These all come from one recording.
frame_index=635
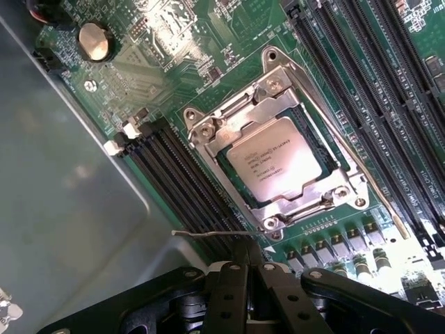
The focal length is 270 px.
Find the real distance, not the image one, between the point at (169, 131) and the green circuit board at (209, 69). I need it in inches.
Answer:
Looks like 1.7 in.
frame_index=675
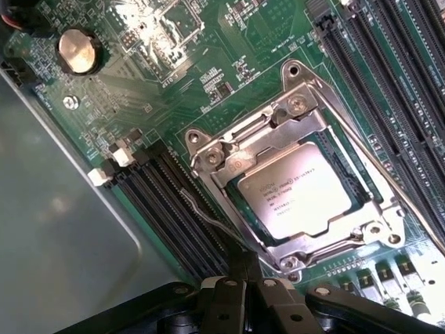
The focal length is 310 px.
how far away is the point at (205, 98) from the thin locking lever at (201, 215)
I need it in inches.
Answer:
Around 2.5 in.
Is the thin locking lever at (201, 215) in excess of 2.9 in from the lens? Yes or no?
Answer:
Yes
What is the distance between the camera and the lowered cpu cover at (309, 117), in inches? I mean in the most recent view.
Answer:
5.2 in, roughly.
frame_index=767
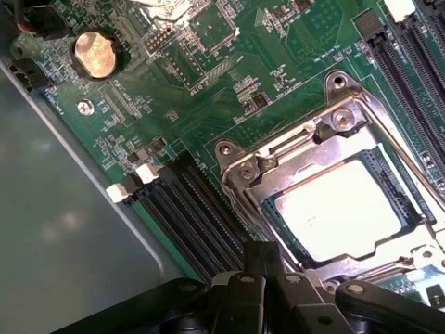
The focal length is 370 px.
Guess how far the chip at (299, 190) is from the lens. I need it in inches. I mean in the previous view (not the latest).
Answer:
The chip at (299, 190) sits about 5.7 in away.
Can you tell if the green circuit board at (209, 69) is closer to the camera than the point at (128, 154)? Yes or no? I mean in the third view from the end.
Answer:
Yes
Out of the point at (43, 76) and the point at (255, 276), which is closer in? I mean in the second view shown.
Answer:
The point at (255, 276) is nearer the lens.
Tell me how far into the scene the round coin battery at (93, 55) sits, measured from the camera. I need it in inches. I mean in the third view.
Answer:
Approximately 6.1 in.
